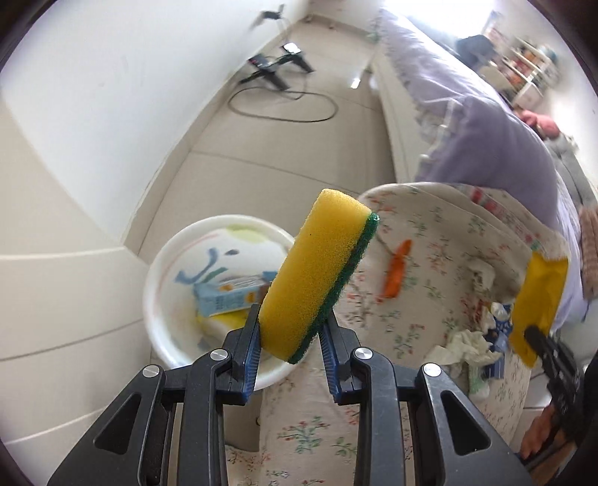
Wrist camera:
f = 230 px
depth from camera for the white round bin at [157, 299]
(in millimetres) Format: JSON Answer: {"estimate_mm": 213}
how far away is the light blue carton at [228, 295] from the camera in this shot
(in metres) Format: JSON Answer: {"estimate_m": 0.307}
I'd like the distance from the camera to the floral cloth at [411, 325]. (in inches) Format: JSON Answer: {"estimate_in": 9.1}
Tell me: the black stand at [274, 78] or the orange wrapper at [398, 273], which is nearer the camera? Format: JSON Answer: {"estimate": "orange wrapper"}
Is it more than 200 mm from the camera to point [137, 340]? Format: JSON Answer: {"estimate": true}
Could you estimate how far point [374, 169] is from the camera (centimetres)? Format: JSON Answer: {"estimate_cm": 75.0}
